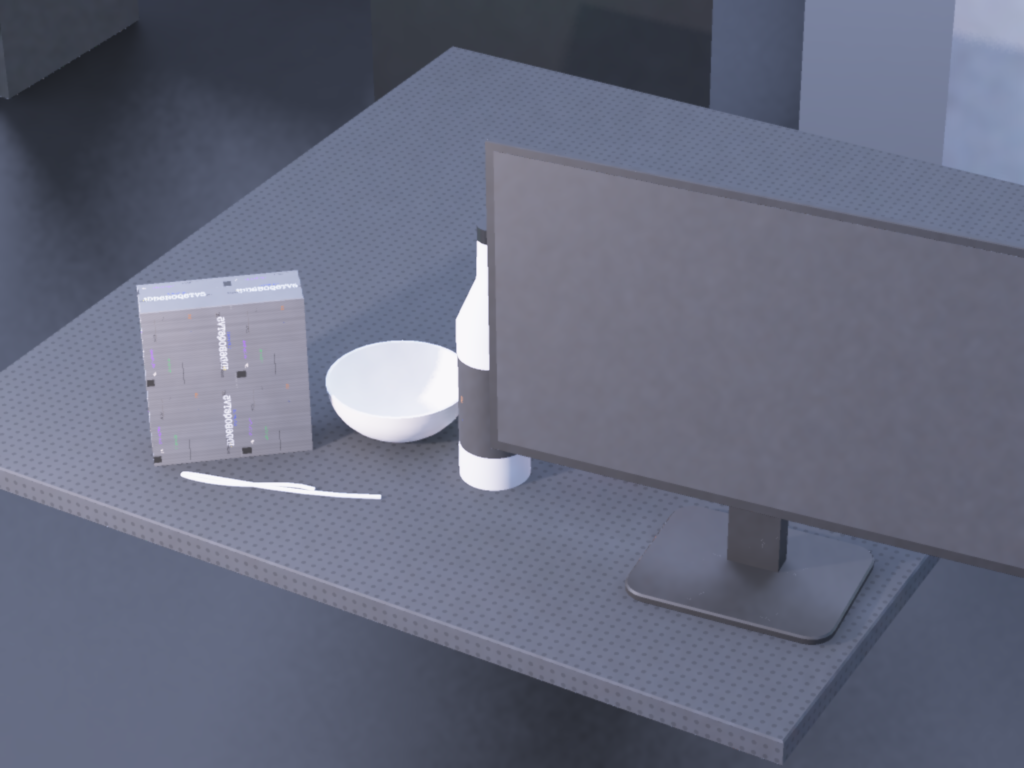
the monitor at <758, 378> camera range - 2.65 m.
farther of the point at <620, 185> and the bowl at <395, 390> - The bowl at <395, 390>.
depth reading for the point at <757, 731> - 2.57 m.
farther from camera (the point at <267, 163> vs the point at <747, 605>) - The point at <267, 163>.
the bowl at <395, 390> to the monitor at <758, 378> straight line - 0.55 m.
the box at <226, 367> depth - 2.91 m.
Euclidean distance the point at <747, 605> to the box at <226, 367> - 0.61 m.
camera depth of the point at <251, 519> - 2.87 m.
